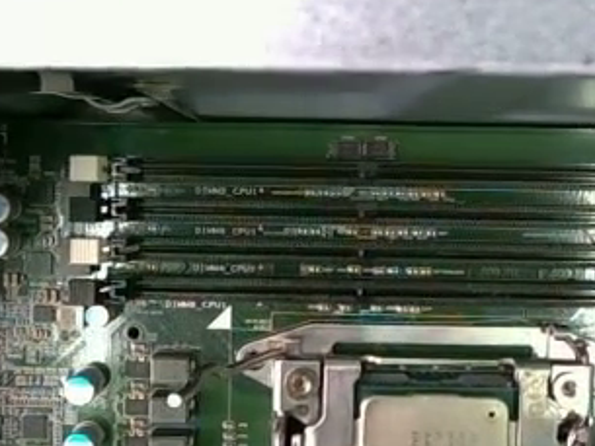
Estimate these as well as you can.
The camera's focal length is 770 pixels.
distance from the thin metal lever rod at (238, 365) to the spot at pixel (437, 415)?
5.3 cm.
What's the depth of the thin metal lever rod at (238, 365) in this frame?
20.6 cm.
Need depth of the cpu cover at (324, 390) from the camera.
20.0 cm.
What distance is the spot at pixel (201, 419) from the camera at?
20.8 cm.
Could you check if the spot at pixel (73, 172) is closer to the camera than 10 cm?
No.
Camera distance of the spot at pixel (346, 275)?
20.5 cm.
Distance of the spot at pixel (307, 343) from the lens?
20.5 cm.
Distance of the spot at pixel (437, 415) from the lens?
19.9 cm.
